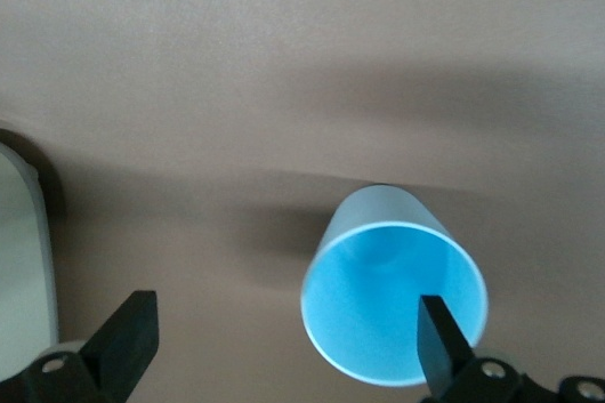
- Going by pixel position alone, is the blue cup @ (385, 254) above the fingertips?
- yes
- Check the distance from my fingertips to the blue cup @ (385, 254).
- roughly 11.2 cm
